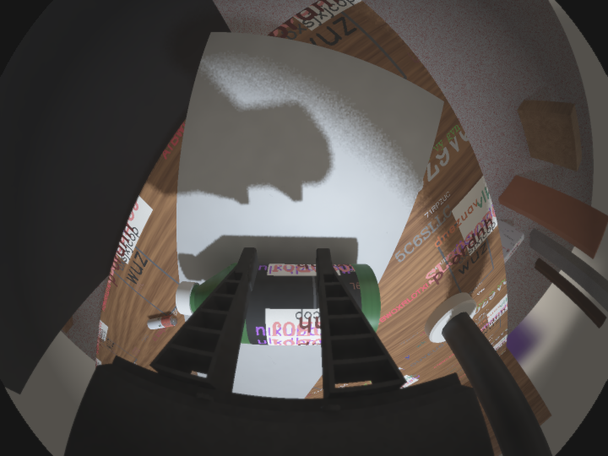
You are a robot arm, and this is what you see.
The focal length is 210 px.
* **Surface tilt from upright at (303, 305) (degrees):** 46 deg
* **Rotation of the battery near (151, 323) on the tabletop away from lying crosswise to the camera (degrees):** 20 deg
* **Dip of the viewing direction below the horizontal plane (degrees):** 66 deg
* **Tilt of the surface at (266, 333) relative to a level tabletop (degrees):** 4 deg
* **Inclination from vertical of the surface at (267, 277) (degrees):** 10 deg
